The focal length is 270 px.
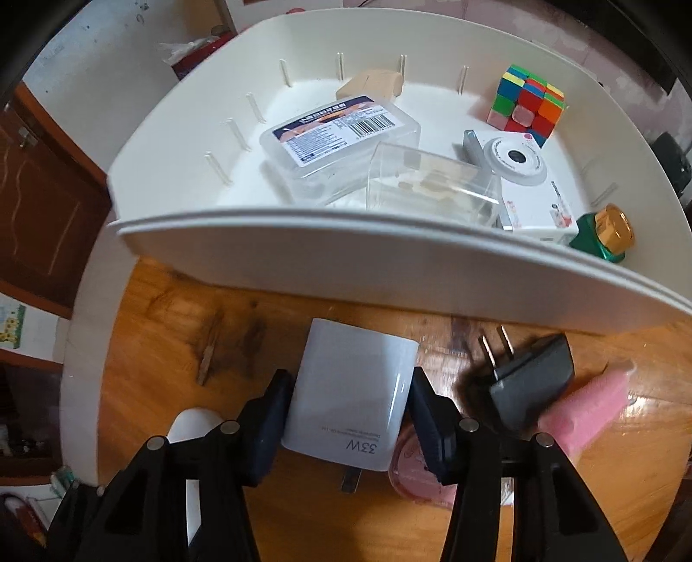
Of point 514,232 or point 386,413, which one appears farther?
point 514,232

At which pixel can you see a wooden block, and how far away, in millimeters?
(372,84), 155 millimeters

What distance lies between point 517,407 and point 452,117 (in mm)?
218

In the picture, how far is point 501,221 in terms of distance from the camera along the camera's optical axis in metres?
0.123

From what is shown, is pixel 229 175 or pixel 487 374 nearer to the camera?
pixel 487 374

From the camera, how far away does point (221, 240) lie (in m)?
0.067

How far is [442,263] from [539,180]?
0.417 feet

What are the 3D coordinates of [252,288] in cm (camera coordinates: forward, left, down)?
(13.2, 5.1, -0.9)

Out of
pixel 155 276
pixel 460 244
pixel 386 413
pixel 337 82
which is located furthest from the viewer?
pixel 337 82

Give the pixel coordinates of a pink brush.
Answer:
(592,406)

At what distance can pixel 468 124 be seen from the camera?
0.169 meters

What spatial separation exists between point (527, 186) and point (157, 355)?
251 mm

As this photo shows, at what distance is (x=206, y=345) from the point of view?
13.6 centimetres

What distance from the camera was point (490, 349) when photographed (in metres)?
0.124

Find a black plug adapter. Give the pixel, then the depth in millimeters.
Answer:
(530,380), 97 millimeters

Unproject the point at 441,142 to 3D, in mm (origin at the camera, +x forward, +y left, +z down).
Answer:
(163, -67, -121)

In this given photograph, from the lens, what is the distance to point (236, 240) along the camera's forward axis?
0.218 ft

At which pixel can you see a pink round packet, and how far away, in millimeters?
[411, 470], 98 millimeters

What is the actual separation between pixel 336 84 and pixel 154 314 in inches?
10.01

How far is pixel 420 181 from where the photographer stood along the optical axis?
0.117m

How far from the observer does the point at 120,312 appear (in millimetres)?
147

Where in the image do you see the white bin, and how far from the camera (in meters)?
(389,276), 0.082 meters

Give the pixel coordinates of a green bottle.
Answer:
(605, 231)
